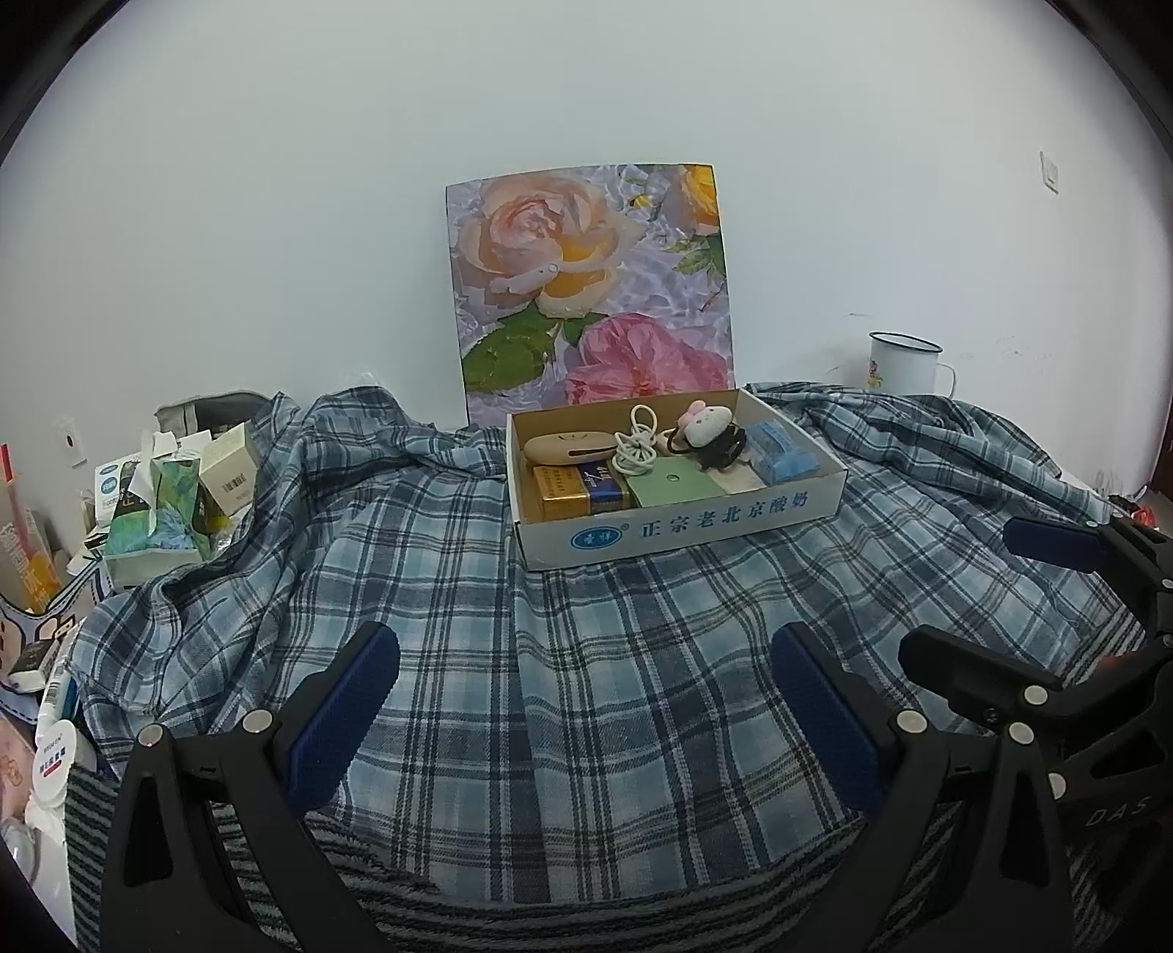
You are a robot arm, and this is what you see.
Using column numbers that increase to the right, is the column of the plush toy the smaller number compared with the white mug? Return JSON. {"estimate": "yes"}
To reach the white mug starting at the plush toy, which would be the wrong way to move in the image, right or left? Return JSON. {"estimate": "left"}
